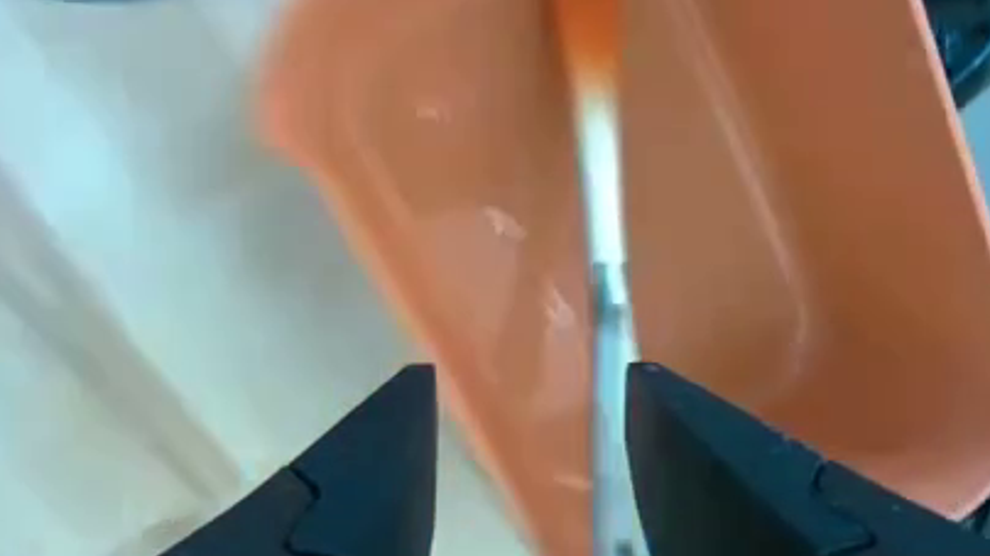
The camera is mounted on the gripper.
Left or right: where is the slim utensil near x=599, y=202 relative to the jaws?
Right.

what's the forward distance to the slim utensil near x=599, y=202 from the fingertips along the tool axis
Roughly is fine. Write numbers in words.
Twelve centimetres.

